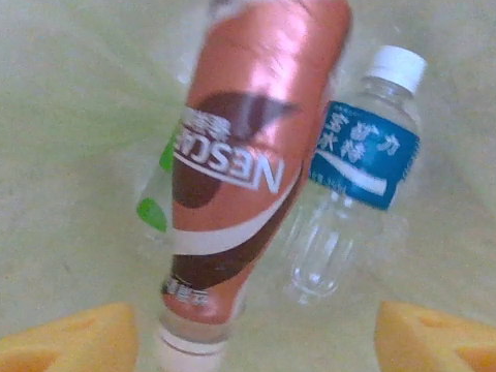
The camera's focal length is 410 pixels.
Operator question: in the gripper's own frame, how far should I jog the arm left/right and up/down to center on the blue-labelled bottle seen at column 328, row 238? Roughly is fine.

Right by 5 centimetres, down by 8 centimetres.

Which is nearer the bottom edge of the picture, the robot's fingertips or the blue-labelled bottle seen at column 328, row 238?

The robot's fingertips.

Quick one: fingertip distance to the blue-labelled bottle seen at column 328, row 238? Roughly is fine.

About 17 centimetres.

